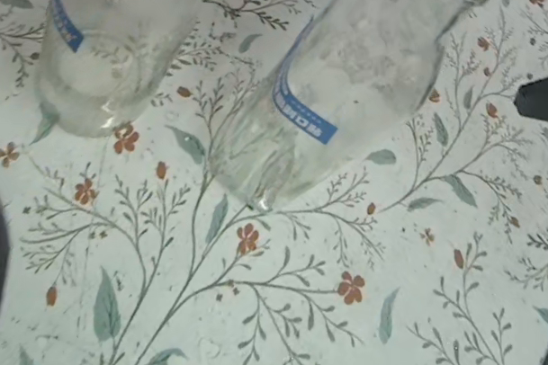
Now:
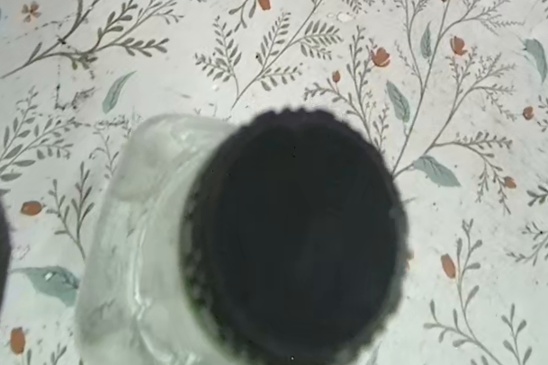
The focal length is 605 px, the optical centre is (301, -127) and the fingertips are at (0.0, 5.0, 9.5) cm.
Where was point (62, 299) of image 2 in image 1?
[193, 157]
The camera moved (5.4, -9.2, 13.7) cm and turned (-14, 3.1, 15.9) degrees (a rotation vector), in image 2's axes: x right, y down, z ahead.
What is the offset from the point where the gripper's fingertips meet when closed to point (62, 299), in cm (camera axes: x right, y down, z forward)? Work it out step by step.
In image 1: (193, 157)
Lens distortion: small
Without the rotation = (193, 157) rotated by (14, -3.1, -15.9) degrees = (226, 16)
Shift in y = 16 - 299 = -283 px
Pixels from centre = 16 - (-127) = 143 px
Depth = (focal length × move down - pixels from centre × move ahead) / shift = (605 × (-9.2) - 143 × 13.7) / (-283) = (-5566 - 1959.1) / (-283) = -7525.1 / (-283) = 26.6 cm
Right of the camera ≈ -10.5 cm
Down from the camera ≈ 17.6 cm
From the fingertips = (right, down, depth) - fingertips = (-10.5, 17.6, 26.6) - (0.0, 5.0, 9.5) = (-10.5, 12.6, 17.1) cm
Would closing now pinch that exact spot? no
